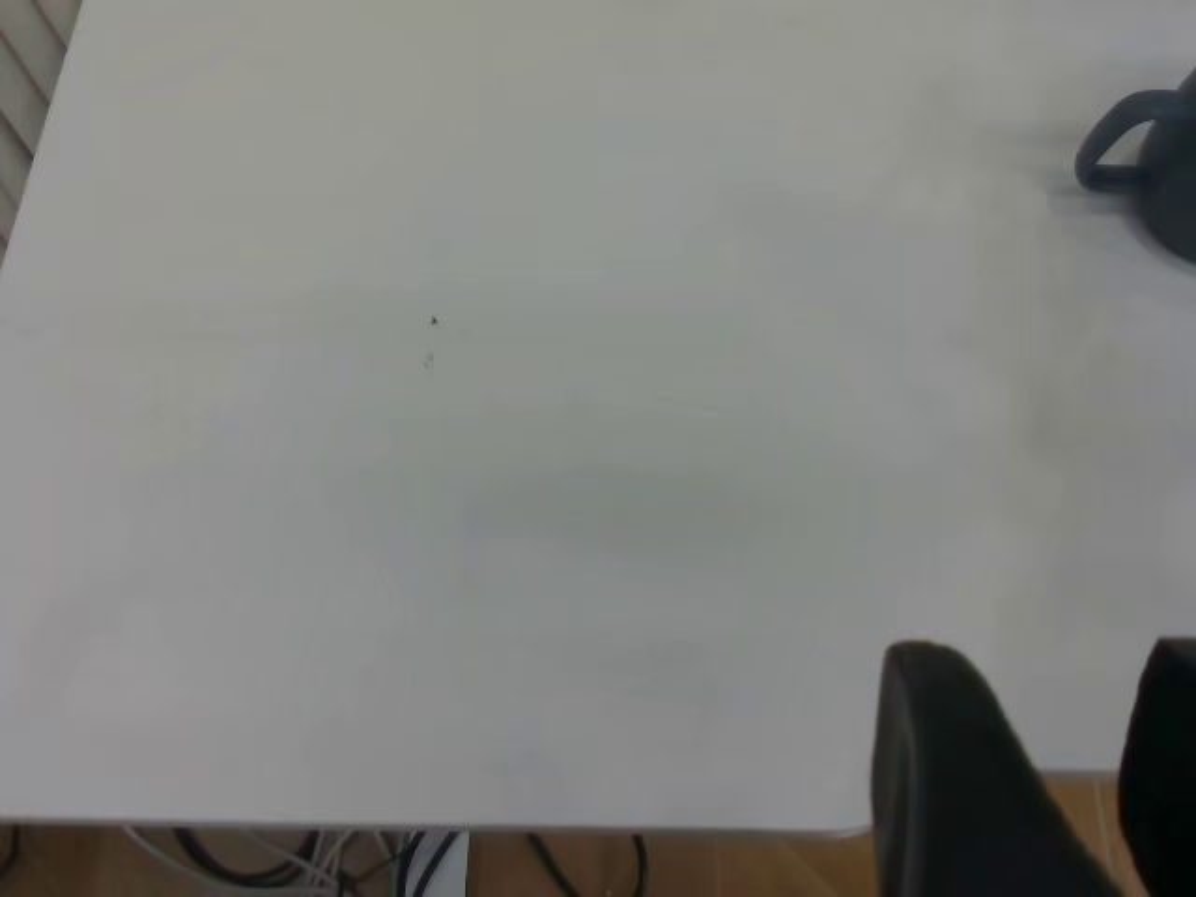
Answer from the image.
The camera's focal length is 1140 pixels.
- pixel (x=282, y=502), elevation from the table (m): 0.000
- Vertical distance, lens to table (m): 0.463
